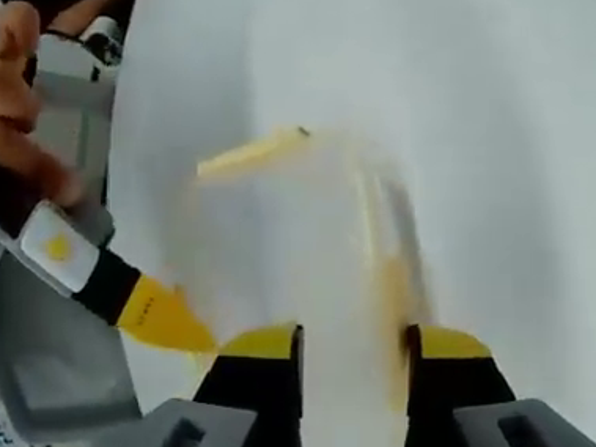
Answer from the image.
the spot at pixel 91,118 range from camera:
0.37 metres
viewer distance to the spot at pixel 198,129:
0.27 metres
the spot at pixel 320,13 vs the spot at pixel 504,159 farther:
The spot at pixel 320,13
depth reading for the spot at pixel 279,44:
0.24 metres
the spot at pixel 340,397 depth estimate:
0.20 metres
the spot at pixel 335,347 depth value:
0.20 metres
